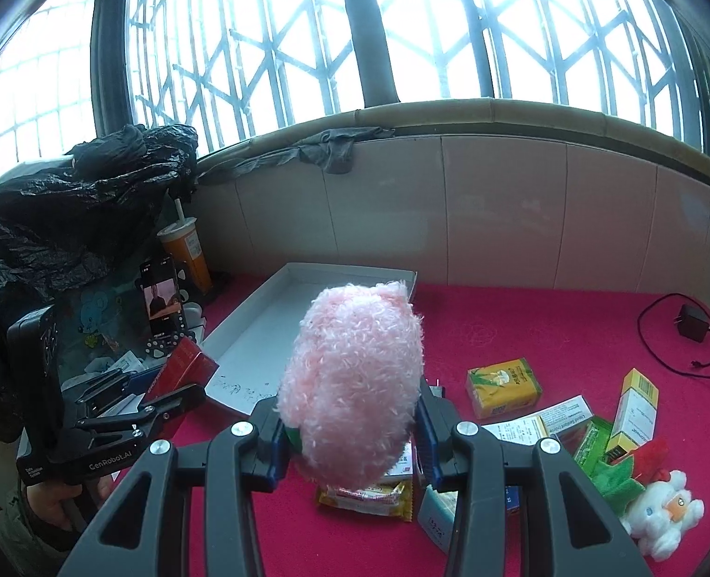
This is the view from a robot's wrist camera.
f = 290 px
Prompt: Say which is nearer to the lens: the red carton at (185, 371) or point (285, 154).
Response: red carton at (185, 371)

Prompt: Out of point (460, 198) and point (254, 457), which is closer in?
Response: point (254, 457)

Prompt: From the camera, how far is the pink plush toy at (353, 385)? In centimeters, please.
Response: 7.5

